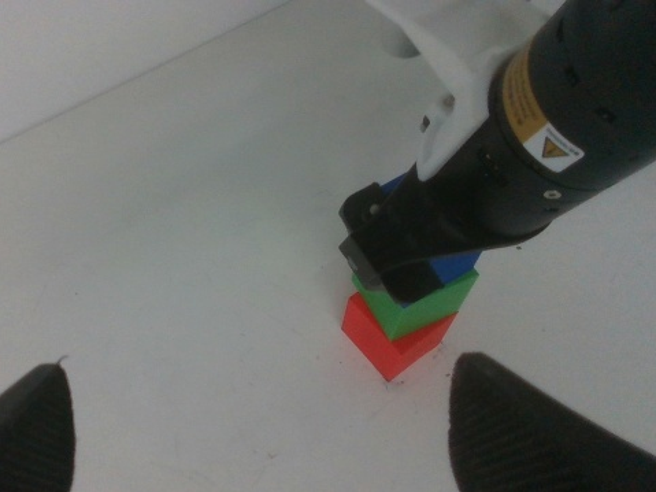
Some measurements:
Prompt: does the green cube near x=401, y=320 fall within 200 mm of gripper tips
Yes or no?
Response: No.

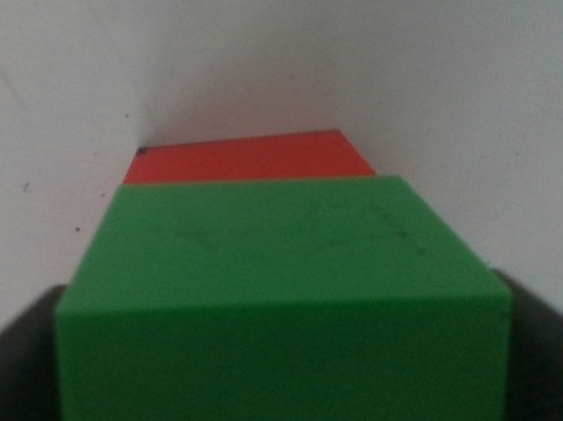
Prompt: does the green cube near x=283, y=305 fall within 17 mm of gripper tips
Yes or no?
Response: No.

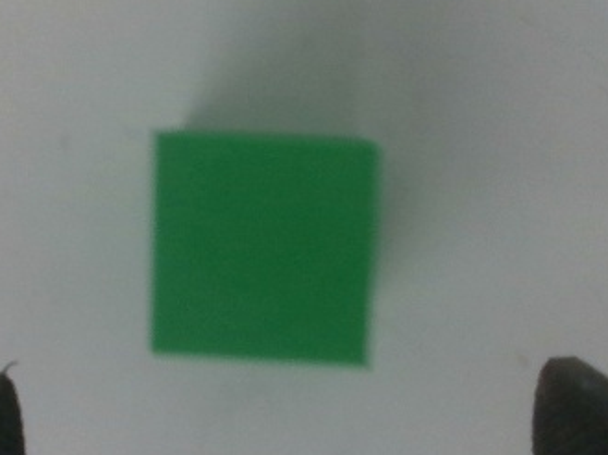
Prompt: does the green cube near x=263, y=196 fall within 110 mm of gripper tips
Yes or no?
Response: Yes.

